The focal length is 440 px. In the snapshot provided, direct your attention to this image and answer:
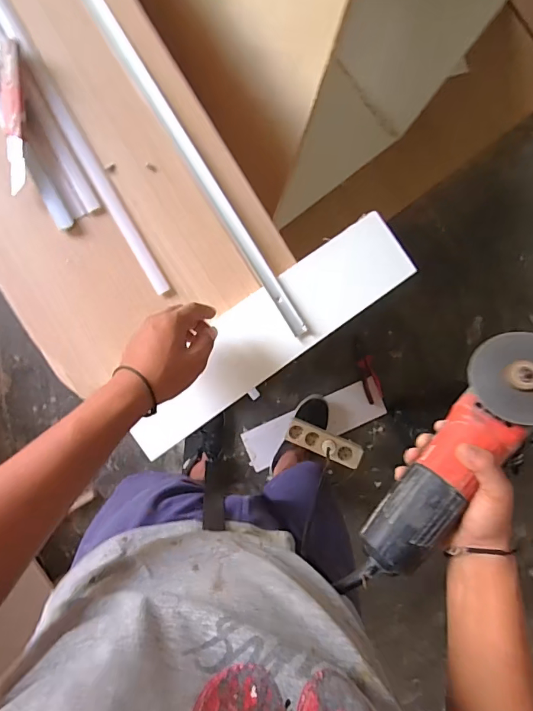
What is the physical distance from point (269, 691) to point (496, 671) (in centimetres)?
23.6

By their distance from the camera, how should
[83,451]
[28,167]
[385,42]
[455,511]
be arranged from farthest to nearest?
[385,42]
[28,167]
[455,511]
[83,451]

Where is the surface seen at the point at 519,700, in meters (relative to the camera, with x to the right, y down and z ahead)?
(0.197, 0.269, 0.345)

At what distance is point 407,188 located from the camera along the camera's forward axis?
137.0 cm

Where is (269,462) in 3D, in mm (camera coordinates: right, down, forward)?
(8, 307, 1272)

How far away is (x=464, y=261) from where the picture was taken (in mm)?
1427

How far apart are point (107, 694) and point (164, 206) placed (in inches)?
19.33

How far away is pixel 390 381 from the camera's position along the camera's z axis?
1.329 metres

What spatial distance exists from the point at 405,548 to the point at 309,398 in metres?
0.886

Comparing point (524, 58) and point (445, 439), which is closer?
point (445, 439)

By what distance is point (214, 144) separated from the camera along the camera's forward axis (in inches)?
21.98

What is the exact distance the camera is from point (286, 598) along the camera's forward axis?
1.017ft

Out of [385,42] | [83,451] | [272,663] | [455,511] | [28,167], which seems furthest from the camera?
[385,42]

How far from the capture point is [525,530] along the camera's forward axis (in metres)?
1.357

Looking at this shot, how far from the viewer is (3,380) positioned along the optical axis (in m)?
1.209

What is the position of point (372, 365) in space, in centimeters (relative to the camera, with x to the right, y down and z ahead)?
(32.0, 3.1, 133.3)

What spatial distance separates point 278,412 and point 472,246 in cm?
82.2

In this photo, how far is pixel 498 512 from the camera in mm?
397

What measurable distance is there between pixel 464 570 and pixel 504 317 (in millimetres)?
1211

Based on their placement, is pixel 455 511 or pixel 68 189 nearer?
pixel 455 511

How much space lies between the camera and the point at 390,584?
4.371 ft

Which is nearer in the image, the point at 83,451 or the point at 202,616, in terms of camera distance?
the point at 202,616

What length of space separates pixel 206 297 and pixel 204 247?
63mm
